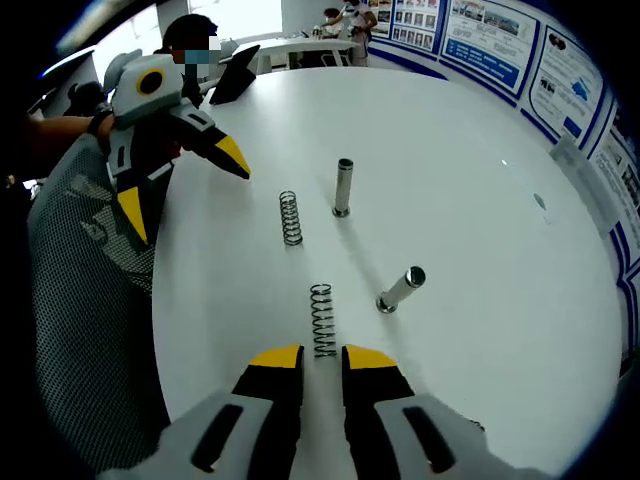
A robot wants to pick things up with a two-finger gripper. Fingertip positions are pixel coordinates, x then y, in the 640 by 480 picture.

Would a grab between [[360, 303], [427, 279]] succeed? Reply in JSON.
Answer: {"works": true}

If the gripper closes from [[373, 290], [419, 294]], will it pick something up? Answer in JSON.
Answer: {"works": true}

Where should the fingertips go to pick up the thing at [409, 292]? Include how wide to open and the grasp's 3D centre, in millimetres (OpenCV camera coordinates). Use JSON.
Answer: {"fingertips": [[373, 290], [419, 291]], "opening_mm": 32, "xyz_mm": [48, 28, 128]}

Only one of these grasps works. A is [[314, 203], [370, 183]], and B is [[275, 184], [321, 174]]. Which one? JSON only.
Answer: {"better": "A", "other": "misses"}

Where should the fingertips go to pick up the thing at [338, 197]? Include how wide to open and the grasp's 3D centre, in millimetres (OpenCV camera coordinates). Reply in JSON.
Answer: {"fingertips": [[317, 191], [367, 191]], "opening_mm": 41, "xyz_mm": [16, -46, 171]}

